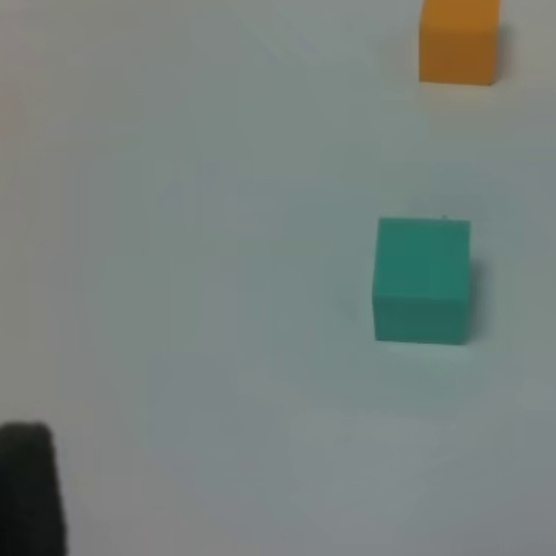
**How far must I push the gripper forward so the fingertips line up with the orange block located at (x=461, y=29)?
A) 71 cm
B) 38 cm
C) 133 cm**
B

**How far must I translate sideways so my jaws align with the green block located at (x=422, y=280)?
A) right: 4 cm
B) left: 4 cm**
A

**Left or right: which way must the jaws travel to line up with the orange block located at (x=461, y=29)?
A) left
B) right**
B

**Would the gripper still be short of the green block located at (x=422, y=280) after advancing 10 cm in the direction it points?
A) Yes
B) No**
A

